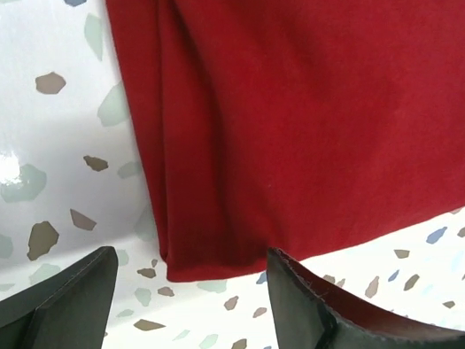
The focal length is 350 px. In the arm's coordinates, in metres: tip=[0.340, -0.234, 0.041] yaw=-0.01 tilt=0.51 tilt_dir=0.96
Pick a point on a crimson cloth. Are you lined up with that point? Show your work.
Crimson cloth: at (308, 114)
Going straight down, the gripper lands at: (181, 235)
Gap right in the picture ≈ 0.055 m
Gap up in the picture ≈ 0.056 m
Picture right, in the arm's axes = (cos(yaw), sin(yaw)) = (cos(-0.01), sin(-0.01)) = (1.000, -0.010)
Picture up, in the arm's axes = (-sin(yaw), cos(yaw)) = (0.010, 1.000)
Move = gap right × picture right + gap up × picture up = 0.055 × (1.000, -0.010) + 0.056 × (0.010, 1.000) = (0.056, 0.055) m
Target = tip + move = (0.340, -0.234) + (0.056, 0.055) = (0.396, -0.179) m
Distance to move = √(0.056² + 0.055²) = 0.078 m
Lined up (within 0.02 m)? 0.078 ≥ 0.02, so no
